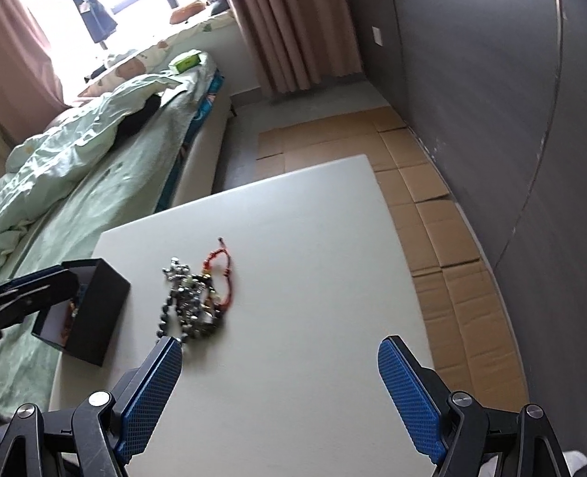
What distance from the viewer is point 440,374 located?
1.731ft

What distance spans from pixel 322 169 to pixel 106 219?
413 millimetres

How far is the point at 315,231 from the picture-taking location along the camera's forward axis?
0.954 feet

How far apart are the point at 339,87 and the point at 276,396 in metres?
1.734

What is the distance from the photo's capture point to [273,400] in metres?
0.195

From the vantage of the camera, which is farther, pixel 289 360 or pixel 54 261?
pixel 54 261

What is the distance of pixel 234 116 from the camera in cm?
162.7

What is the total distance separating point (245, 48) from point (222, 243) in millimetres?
1581

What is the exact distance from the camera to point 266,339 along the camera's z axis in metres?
0.232

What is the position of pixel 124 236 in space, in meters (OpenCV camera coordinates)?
(-0.262, -0.008, 0.393)

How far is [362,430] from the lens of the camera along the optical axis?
162 mm

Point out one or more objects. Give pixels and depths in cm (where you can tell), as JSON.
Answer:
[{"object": "curtains", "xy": [288, 13]}, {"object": "bed", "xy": [55, 185], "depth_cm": 61.2}]

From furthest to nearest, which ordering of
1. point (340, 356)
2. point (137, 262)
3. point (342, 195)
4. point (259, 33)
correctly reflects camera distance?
point (259, 33) > point (137, 262) > point (342, 195) > point (340, 356)

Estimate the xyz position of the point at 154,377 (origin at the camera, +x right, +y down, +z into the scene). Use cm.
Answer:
(-4.5, 4.5, 7.8)

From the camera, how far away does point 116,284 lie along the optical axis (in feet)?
0.979

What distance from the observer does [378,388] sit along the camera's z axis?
0.179 metres

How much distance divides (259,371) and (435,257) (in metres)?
0.654

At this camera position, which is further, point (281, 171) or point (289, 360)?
point (281, 171)
